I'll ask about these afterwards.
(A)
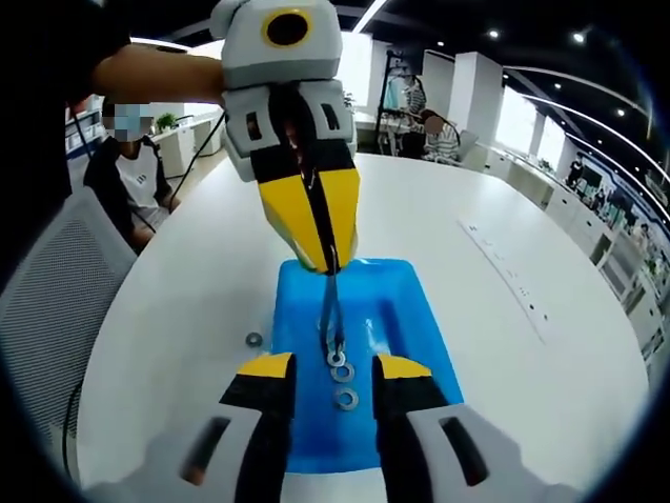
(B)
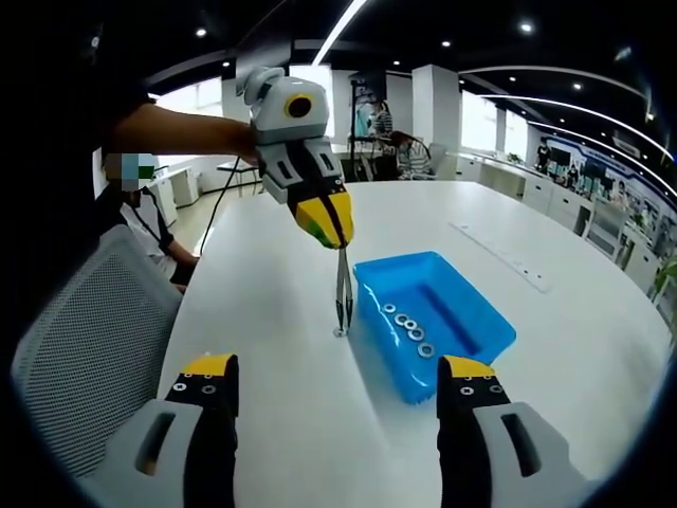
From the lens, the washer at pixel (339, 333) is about 24 cm away.
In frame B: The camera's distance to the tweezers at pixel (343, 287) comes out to 21 cm.
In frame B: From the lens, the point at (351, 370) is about 20 cm away.
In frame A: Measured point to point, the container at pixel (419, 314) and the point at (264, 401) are 14 cm apart.
